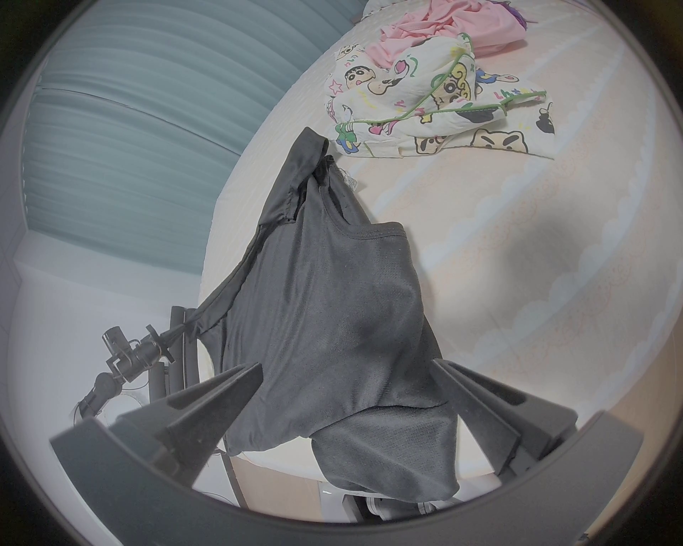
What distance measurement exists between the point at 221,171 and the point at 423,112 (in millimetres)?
1733

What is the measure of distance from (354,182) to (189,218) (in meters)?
2.010

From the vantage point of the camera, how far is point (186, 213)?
1.408 m

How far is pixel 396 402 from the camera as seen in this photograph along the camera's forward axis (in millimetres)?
102

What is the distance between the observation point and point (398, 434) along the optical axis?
0.099m

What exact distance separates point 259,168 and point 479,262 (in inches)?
25.04

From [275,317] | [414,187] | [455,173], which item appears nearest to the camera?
[455,173]

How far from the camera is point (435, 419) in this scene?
88 millimetres

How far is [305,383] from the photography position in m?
0.174

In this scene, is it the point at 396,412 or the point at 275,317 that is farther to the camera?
the point at 275,317

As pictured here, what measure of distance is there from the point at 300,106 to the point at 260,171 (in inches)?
9.74

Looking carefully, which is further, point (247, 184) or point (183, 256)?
point (183, 256)

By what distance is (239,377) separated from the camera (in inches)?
2.74

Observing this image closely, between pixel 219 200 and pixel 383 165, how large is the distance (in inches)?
49.57

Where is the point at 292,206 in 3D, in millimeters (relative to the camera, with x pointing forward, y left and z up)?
(251, 69, 96)

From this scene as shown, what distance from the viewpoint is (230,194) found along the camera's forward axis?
77.8cm

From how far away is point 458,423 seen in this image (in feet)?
0.295

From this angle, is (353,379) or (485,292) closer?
(485,292)

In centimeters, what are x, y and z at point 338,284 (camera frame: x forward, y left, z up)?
(17.5, 0.3, -1.1)

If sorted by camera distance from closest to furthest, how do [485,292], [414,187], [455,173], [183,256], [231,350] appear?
1. [485,292]
2. [455,173]
3. [414,187]
4. [231,350]
5. [183,256]

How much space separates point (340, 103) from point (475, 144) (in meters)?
0.166

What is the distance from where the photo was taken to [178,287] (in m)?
1.789

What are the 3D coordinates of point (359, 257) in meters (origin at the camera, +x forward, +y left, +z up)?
(0.155, -0.016, 0.014)
